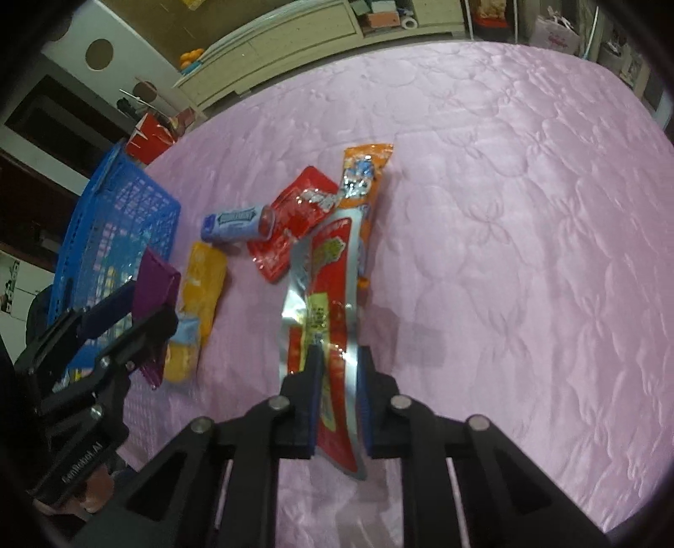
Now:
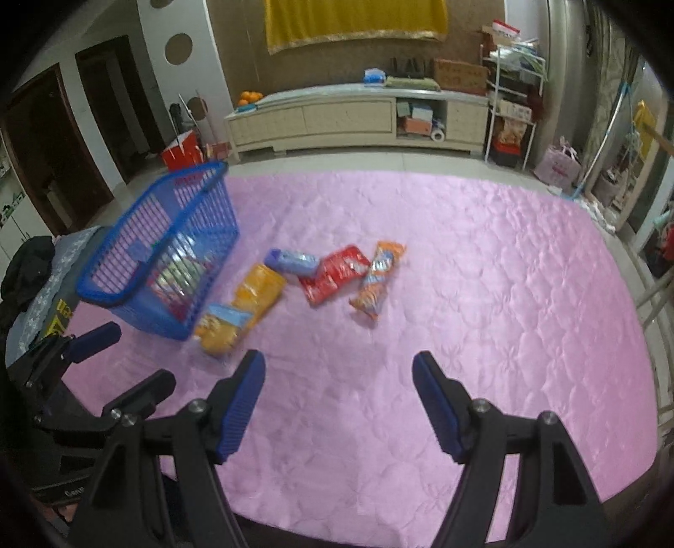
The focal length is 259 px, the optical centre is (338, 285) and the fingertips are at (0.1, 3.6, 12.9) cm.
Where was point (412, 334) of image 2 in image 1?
[435, 302]
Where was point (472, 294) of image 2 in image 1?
[524, 204]
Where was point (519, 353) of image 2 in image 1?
[607, 306]
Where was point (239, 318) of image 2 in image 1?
[186, 330]
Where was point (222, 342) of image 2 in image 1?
[178, 369]
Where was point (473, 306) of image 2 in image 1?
[530, 227]
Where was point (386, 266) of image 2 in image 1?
[364, 185]
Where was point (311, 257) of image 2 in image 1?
[251, 210]
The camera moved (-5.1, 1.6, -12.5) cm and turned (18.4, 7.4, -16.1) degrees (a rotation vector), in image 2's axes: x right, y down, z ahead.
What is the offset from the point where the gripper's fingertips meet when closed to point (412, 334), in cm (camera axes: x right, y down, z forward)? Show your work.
Same point in image 1: (435, 302)
Lens distortion: small
Without the rotation = (435, 302) rotated by (-18.4, -7.4, 16.1) degrees = (385, 411)
Parallax in y = 411 - 334 = 77 px
Pixels from centre = 411 - 285 = 126 px
Depth = (focal length × move down - pixels from centre × move ahead) / parallax = (259 × 1.6 - 126 × (-12.5)) / 77 = (414.4 - (-1575)) / 77 = 1989.4 / 77 = 25.8 cm
Right of the camera ≈ 7.6 cm
Down from the camera ≈ 5.1 cm
From the fingertips = (right, down, depth) - fingertips = (7.6, 5.1, 25.8) - (0.1, 3.6, 12.9) = (7.5, 1.5, 12.9) cm
Would the fingertips close on that exact spot? no
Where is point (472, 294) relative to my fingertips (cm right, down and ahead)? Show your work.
Same point in image 1: (524, 204)
Lens distortion: too large to triangulate
Depth by eye ≈ 28.2 cm
Right of the camera ≈ 16.2 cm
Down from the camera ≈ 1.1 cm
From the fingertips = (right, down, depth) - fingertips = (16.2, 1.1, 28.2) - (0.1, 3.6, 12.9) = (16.1, -2.5, 15.3) cm
Would the fingertips close on that exact spot? no
